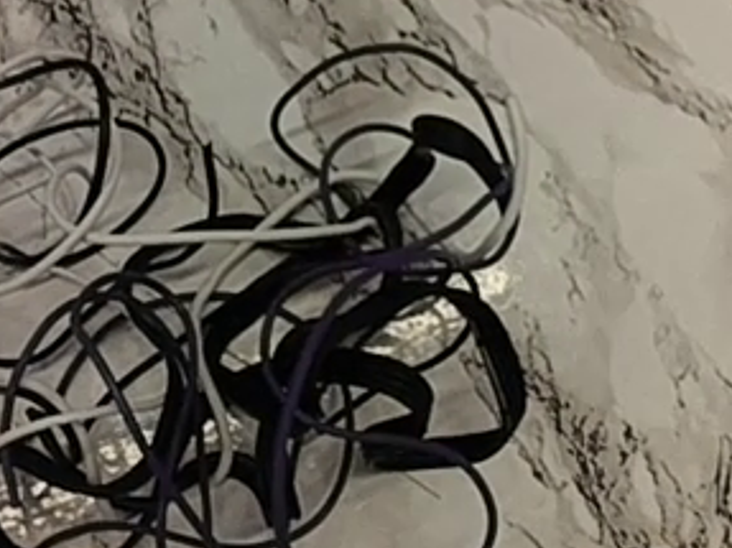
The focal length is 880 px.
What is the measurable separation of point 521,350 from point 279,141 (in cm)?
7.7

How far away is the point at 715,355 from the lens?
22.3cm

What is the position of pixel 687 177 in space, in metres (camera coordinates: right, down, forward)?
(0.090, -0.026, 0.233)

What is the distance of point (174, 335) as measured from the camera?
7.69 inches

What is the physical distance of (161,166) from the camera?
7.97 inches

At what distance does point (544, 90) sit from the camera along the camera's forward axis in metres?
0.231

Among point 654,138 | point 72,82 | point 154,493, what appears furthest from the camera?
point 654,138

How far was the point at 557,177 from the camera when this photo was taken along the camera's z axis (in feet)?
0.741

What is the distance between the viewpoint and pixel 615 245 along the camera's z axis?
0.224 metres

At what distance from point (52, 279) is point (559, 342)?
0.404ft

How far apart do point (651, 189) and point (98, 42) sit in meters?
0.152

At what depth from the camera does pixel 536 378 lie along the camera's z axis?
0.697 ft

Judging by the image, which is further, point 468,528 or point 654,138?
point 654,138

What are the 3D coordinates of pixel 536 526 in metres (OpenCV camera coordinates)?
(0.040, 0.061, 0.204)

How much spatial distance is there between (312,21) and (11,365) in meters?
0.115

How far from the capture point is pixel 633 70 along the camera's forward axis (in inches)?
9.39

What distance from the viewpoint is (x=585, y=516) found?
207 millimetres

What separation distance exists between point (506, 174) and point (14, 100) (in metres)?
0.124

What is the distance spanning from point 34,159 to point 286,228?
64 millimetres

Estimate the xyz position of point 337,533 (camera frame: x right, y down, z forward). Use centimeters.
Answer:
(-0.7, 5.9, 19.6)

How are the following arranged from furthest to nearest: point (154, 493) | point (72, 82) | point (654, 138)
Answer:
point (654, 138) → point (72, 82) → point (154, 493)

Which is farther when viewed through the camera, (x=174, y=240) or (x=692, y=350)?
(x=692, y=350)

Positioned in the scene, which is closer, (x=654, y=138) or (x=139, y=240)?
(x=139, y=240)
